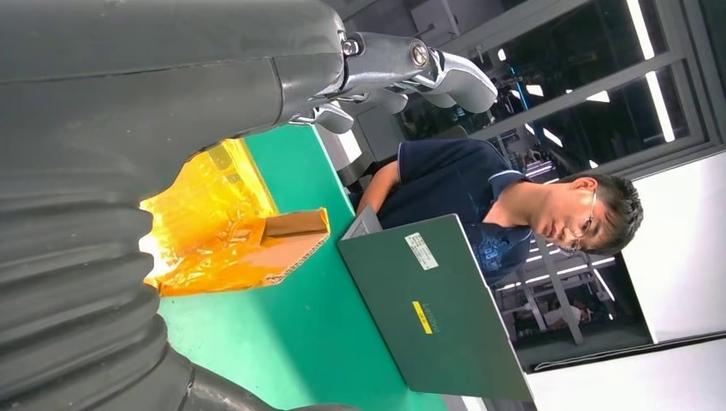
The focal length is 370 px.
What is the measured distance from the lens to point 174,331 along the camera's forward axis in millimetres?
346
